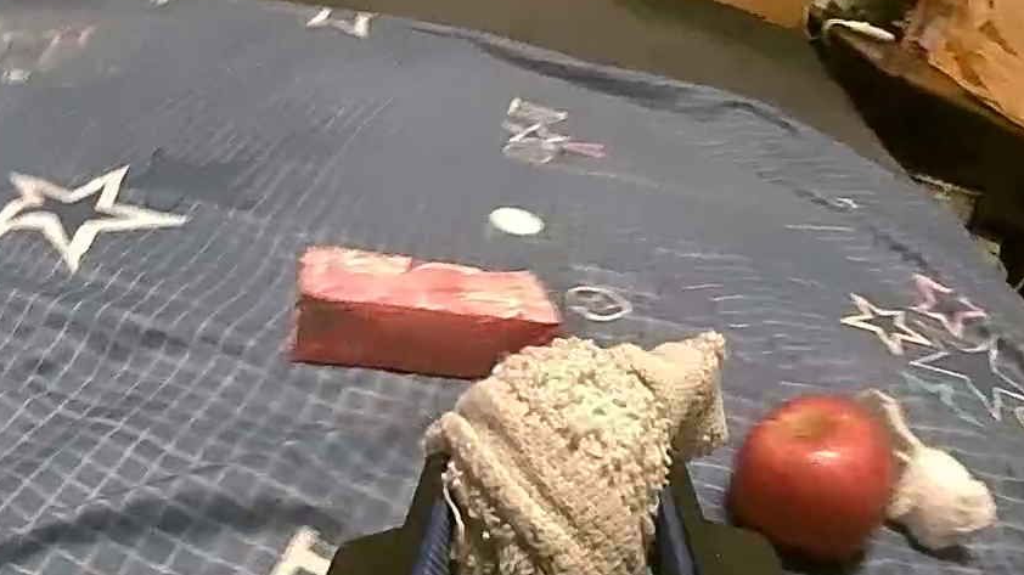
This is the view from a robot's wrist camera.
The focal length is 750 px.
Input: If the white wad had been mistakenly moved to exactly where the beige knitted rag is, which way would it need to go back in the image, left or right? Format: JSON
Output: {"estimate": "right"}
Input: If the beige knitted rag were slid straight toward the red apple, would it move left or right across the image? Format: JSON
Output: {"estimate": "right"}
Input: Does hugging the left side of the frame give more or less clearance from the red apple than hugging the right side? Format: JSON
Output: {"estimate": "more"}
